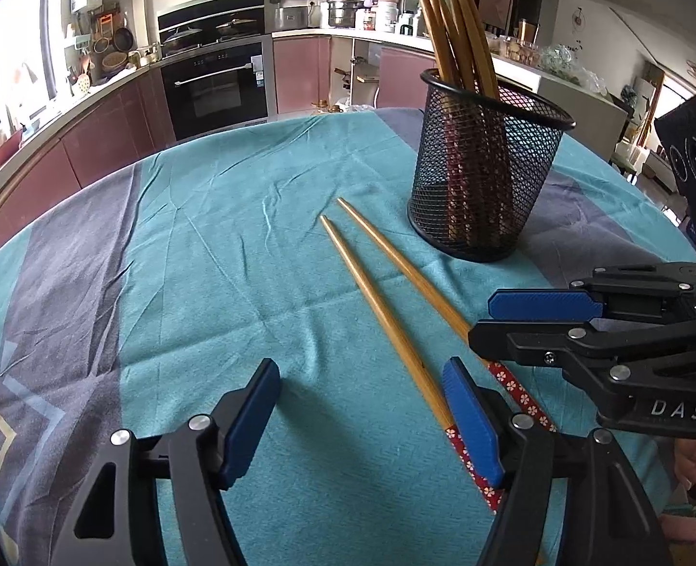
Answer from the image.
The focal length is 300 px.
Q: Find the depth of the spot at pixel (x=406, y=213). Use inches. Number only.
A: 7.7
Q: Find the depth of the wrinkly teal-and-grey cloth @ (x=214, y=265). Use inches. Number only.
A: 6.5
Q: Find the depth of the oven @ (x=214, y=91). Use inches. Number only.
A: 66.0
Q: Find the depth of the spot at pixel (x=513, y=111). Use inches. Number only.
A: 3.8
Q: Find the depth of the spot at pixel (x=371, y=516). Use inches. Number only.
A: 3.4
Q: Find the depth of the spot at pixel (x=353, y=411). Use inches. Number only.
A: 4.5
